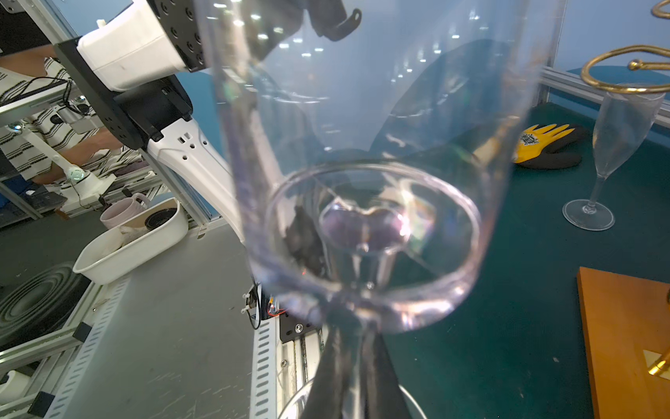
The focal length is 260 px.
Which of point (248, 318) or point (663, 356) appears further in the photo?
point (248, 318)

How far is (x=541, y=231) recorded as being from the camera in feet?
1.477

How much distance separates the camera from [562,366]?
0.327m

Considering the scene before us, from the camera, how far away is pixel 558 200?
1.570ft

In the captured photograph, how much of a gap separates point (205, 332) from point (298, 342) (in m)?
0.194

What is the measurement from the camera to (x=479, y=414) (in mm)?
324

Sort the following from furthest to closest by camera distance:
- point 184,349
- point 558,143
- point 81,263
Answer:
point 81,263
point 558,143
point 184,349

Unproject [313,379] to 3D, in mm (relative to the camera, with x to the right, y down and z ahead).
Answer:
(-5, 41, 72)

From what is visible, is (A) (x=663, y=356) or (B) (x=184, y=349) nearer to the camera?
(A) (x=663, y=356)

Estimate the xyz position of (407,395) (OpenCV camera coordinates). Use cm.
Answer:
(9.5, 22.5, 36.0)

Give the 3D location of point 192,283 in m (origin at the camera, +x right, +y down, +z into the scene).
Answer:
(-0.316, 0.151, 0.621)

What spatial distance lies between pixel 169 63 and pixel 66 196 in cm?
145.2

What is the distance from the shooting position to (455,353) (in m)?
0.373

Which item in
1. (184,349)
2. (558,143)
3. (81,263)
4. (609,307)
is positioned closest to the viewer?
(609,307)

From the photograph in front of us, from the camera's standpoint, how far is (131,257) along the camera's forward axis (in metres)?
0.696

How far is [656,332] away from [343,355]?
1.464ft

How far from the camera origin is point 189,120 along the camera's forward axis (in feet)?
1.173

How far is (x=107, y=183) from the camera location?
3.883 feet

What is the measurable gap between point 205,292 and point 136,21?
0.490 metres

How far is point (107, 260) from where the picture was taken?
673 millimetres

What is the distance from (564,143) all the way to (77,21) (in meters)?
1.003

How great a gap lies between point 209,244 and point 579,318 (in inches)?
29.08
